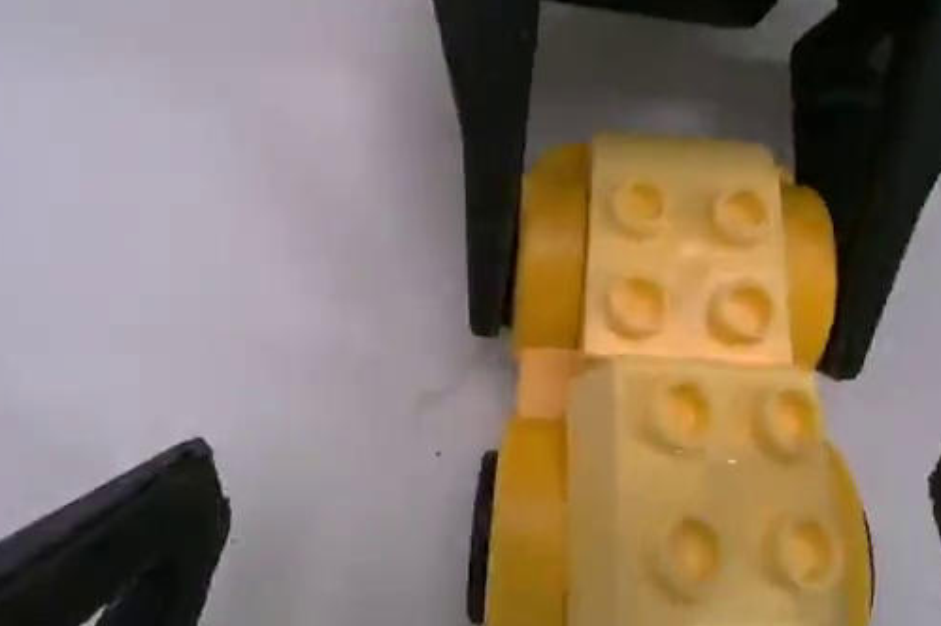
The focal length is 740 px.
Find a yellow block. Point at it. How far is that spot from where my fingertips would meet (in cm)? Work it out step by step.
Where the fingertips would meet: at (581, 478), depth: about 9.5 cm
Yellow block: at (706, 547), depth: about 9.6 cm
Ahead = object depth - fingertip depth = 9.6 - 9.5 = 0.1 cm
Right of the fingertips: about 1.6 cm
Down from the fingertips: about 1.0 cm
Distance = sqrt(ahead^2 + right^2 + down^2) = sqrt(0.1^2 + 1.6^2 + 1.0^2) = 1.9 cm
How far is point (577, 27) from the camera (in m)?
0.187
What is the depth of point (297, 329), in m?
0.148
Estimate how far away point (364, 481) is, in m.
0.137
